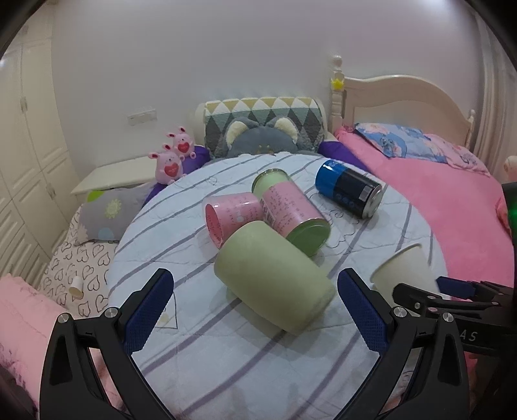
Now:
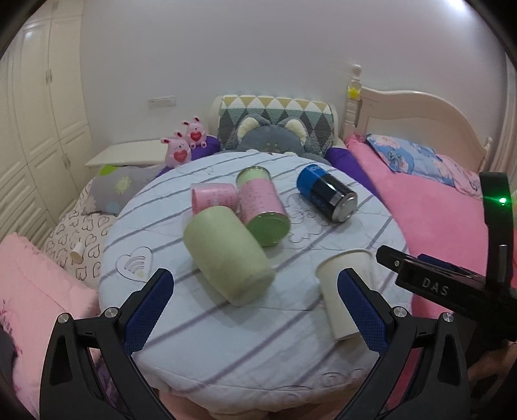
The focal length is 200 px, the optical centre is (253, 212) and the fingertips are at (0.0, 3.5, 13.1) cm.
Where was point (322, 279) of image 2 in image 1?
[379, 283]
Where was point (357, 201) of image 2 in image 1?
[382, 192]
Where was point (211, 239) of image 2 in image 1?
[259, 264]
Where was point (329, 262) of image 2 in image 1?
[387, 264]
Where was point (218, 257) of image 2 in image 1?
[273, 285]
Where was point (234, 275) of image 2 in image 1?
[299, 303]
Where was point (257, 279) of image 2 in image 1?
[325, 301]
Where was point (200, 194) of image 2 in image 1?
[219, 209]
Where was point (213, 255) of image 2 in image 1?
[266, 284]
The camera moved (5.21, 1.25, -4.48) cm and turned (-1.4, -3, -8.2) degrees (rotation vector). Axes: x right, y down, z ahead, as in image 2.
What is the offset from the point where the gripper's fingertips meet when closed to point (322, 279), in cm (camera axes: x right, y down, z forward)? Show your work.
In image 1: (379, 283)
Lens distortion: too large to triangulate
Depth by eye ≈ 20.2 cm
Right of the camera ≈ 7.6 cm
Down from the camera ≈ 7.4 cm
Offset = (right, down, depth) - fingertips = (7.6, 7.4, 20.2) - (0.0, 3.5, 13.1) = (7.6, 3.9, 7.1) cm
Would closing now pinch that exact spot? no
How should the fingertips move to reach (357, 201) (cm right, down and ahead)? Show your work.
In image 1: (382, 192)
Lens distortion: too large to triangulate
Depth by eye ≈ 31.3 cm
Right of the camera ≈ 17.9 cm
Down from the camera ≈ -1.9 cm
Offset = (right, down, depth) - fingertips = (17.9, -1.9, 31.3) - (0.0, 3.5, 13.1) = (17.9, -5.4, 18.2) cm
Would closing now pinch that exact spot? no
